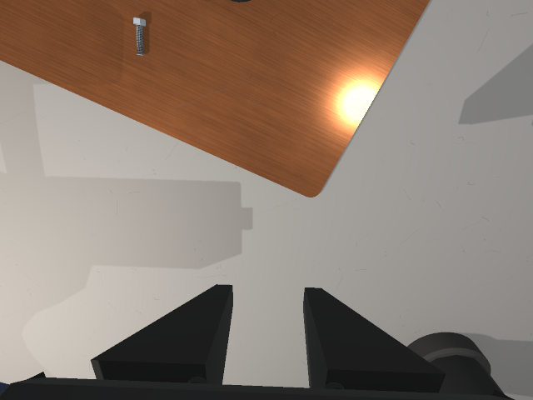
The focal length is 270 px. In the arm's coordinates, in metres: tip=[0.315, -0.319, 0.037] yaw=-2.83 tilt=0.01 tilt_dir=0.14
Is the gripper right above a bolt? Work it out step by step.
Bolt: at (139, 33)
Spot straight below the gripper: (272, 193)
Gap right in the image ≈ -0.098 m
Gap up in the image ≈ 0.123 m
Image right, in the arm's axes = (cos(yaw), sin(yaw)) = (cos(-2.83), sin(-2.83)) = (-0.952, -0.307)
Image up, in the arm's axes = (-sin(yaw), cos(yaw)) = (0.307, -0.952)
Move = gap right · image right + gap up · image up = -0.098 · (-0.952, -0.307) + 0.123 · (0.307, -0.952) = (0.131, -0.087) m
New position = tip + move = (0.315, -0.319) + (0.131, -0.087) = (0.446, -0.406) m
Length of the move = √(0.131² + (-0.087)²) = 0.157 m
Lined up (within 0.02 m)? 0.157 ≥ 0.02, so no
